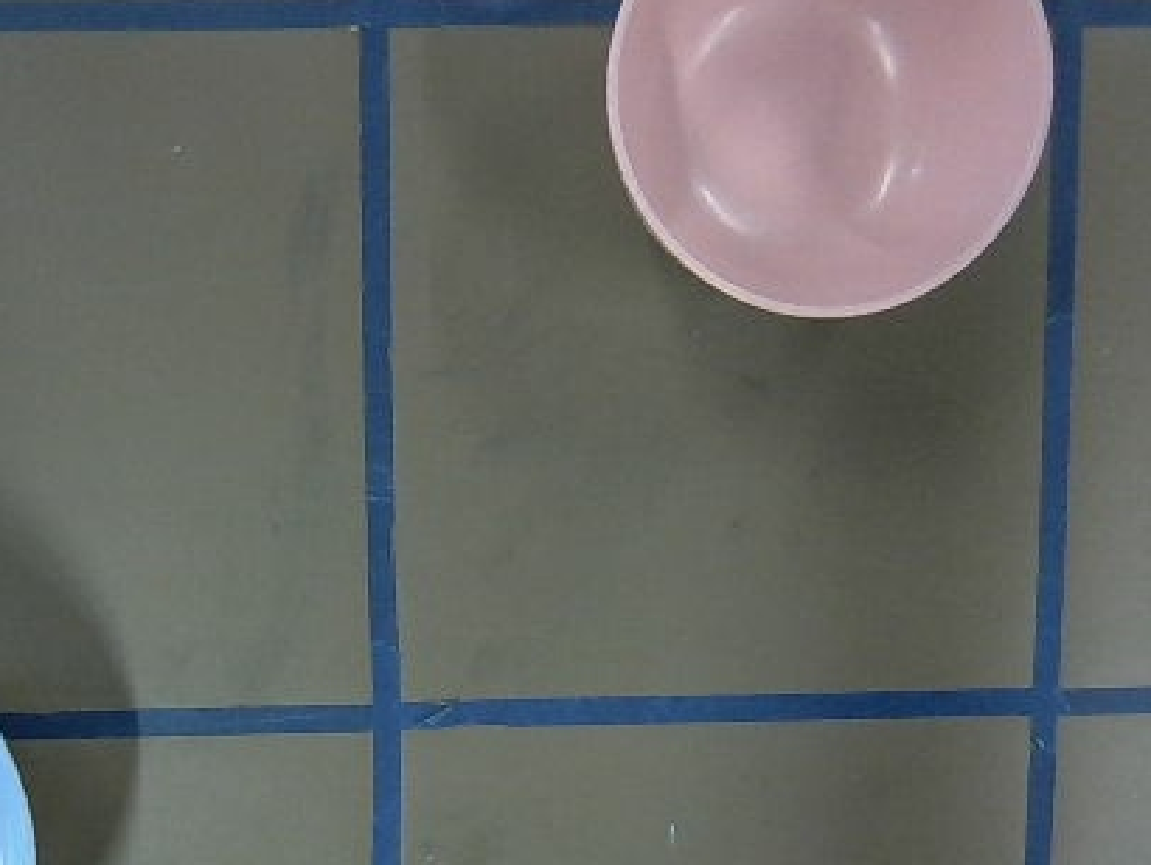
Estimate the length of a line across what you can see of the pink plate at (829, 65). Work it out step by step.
Physical size ≈ 13.7 cm
Edge pixels: (610, 108), (1048, 108)
Apparent size = 1048 - 610 = 438 px
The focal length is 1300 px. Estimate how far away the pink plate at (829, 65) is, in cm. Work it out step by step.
Depth = focal length · physical size / apparent size = 1300 · 13.7 / 438 = 40.7 cm
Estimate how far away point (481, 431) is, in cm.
45.5
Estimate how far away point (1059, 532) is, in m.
0.469
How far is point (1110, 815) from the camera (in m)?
0.480
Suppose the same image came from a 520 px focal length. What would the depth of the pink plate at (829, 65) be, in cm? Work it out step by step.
Depth = focal length · physical size / apparent size = 520 · 13.7 / 438 = 16.3 cm
